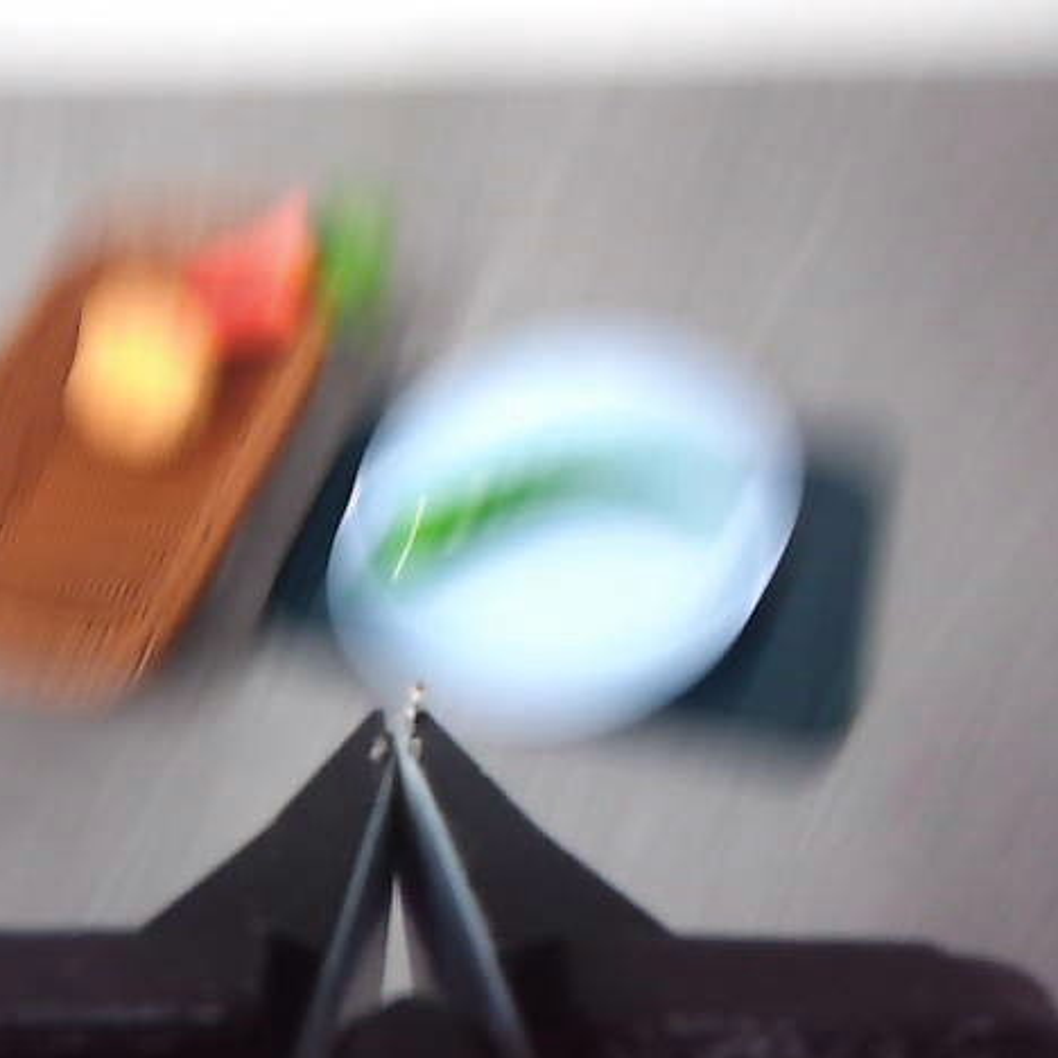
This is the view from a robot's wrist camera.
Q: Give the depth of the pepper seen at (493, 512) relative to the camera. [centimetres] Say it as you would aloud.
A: Forty-eight centimetres
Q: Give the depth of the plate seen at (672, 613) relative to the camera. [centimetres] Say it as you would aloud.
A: Forty-three centimetres
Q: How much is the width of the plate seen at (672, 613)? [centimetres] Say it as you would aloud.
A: Nineteen centimetres
